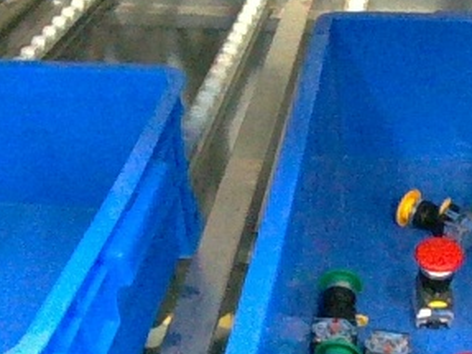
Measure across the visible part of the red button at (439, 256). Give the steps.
Physical size ≈ 4.2 cm
Opposite edges: (415, 256), (462, 256)
Apparent size = 462 - 415 = 47 px
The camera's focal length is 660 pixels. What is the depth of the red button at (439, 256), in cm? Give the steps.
Distance = focal length * physical size / apparent size = 660 * 4.2 / 47 = 59.0 cm
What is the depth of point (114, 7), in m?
1.01
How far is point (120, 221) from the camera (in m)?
0.44
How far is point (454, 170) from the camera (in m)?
0.74
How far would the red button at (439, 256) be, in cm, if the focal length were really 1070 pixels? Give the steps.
Distance = focal length * physical size / apparent size = 1070 * 4.2 / 47 = 95.6 cm
